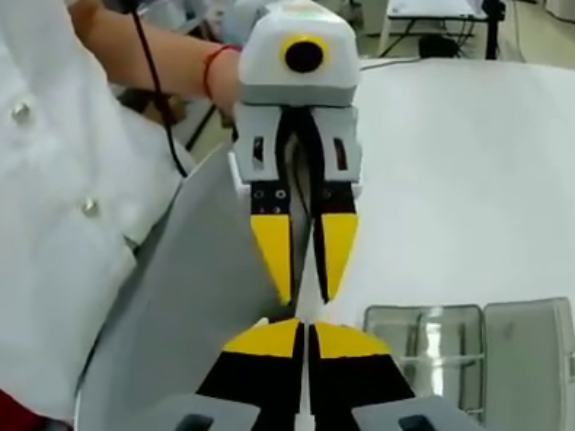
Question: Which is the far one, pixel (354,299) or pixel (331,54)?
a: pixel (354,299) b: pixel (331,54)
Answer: a

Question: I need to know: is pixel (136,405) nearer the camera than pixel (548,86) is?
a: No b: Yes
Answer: b

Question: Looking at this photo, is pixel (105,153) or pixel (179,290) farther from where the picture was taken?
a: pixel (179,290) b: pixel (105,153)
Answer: a

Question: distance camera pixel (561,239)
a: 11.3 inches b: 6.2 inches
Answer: a

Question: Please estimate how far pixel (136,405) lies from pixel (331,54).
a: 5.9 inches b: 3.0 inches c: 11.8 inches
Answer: c

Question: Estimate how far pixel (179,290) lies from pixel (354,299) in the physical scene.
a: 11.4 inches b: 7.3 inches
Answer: b

